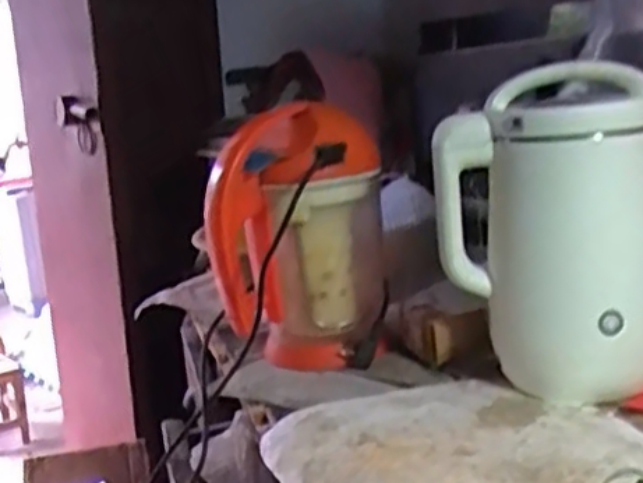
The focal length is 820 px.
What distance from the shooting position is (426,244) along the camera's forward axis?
1.040m

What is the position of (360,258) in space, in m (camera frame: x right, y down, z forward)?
(0.046, 0.020, 0.962)

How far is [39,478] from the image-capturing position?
4.935 ft

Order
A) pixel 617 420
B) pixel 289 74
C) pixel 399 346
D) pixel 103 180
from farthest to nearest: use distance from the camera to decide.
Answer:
pixel 289 74, pixel 103 180, pixel 399 346, pixel 617 420

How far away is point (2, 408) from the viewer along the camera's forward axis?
2.574 metres

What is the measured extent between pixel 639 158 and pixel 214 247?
1.576 ft

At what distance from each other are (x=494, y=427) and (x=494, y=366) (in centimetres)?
14.3

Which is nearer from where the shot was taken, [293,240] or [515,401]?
[515,401]

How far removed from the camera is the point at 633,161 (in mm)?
734

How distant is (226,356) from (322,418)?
0.313 meters

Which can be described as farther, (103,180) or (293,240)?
(103,180)

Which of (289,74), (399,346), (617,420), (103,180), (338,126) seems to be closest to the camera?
(617,420)

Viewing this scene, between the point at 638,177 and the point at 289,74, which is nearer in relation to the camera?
the point at 638,177

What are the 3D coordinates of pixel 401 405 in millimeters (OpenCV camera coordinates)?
(75, 155, 777)

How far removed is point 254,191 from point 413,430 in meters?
0.313

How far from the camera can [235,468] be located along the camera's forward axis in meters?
0.807

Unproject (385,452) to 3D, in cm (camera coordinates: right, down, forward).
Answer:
(5.4, 17.8, 68.8)

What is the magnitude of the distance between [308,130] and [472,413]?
346 millimetres

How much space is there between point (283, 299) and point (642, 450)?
42.2cm

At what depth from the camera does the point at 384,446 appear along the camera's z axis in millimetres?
701

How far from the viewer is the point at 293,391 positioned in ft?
2.983

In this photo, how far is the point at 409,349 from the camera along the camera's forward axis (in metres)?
0.923

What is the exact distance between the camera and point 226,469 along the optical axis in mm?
812
